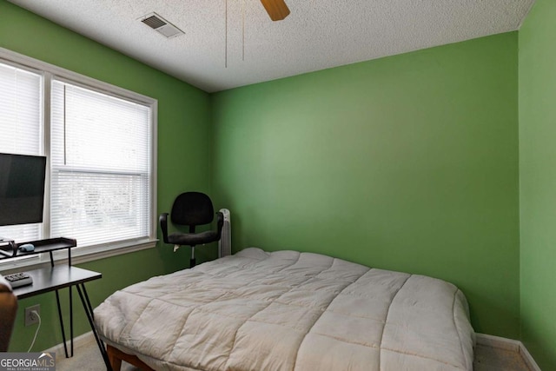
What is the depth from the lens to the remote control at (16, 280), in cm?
168.8
